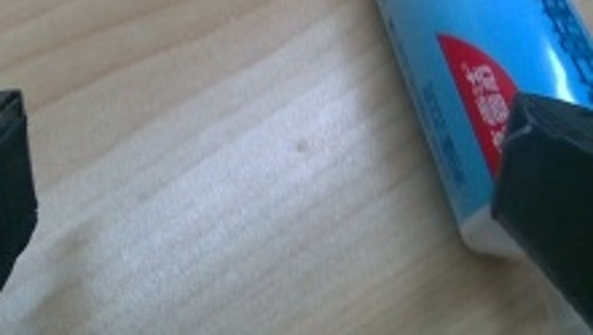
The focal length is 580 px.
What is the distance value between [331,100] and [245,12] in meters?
0.033

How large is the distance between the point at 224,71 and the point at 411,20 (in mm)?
46

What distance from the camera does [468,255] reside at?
0.136m

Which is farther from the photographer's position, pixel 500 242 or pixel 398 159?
pixel 398 159

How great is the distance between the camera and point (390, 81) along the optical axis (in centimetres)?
15.1

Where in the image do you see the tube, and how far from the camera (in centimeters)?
(465, 12), 12.3 centimeters

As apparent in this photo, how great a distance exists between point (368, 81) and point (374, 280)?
5.0 centimetres

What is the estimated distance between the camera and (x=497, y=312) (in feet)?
0.433

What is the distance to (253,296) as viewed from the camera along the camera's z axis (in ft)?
0.406

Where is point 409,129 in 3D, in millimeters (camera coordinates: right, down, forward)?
(27, -9, 146)

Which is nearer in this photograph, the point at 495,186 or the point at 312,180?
the point at 495,186

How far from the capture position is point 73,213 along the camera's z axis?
0.123m

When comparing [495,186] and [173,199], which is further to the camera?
[173,199]

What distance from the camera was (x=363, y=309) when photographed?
0.416 feet

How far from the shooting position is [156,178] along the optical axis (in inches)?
5.11

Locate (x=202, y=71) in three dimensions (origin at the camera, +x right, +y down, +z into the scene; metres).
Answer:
(-0.023, -0.024, 0.142)

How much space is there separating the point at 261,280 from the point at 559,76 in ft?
0.231

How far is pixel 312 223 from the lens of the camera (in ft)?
0.433
